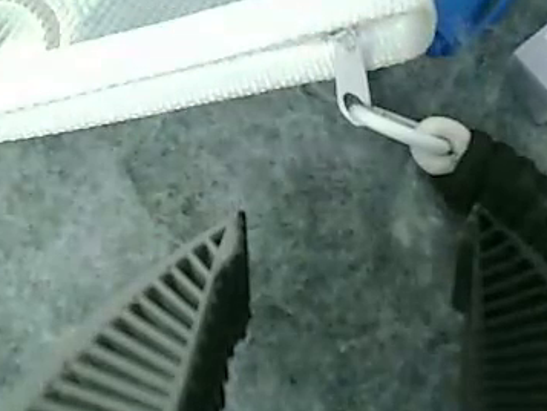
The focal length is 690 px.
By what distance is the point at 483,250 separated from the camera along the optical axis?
0.395ft

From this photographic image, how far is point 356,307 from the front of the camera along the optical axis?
0.160m

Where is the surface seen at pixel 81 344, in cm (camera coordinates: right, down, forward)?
(-2.7, 1.9, 10.1)

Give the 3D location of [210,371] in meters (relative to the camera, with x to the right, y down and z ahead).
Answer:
(-0.009, 0.025, 0.108)

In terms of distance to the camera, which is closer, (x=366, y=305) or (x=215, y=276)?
(x=215, y=276)

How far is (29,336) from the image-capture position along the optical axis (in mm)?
168

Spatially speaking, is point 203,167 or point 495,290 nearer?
point 495,290

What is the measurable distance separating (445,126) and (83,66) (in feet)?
0.260

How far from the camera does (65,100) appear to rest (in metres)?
0.158

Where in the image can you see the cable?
(514, 200)

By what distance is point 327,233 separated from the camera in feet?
0.534

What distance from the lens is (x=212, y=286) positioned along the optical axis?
113 millimetres

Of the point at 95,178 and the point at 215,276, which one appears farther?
the point at 95,178

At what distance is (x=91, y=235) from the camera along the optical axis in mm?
170

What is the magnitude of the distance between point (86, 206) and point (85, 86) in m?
0.032

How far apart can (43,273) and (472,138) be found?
105 mm

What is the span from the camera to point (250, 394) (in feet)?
0.526

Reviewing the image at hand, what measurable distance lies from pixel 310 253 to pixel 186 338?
6.5cm
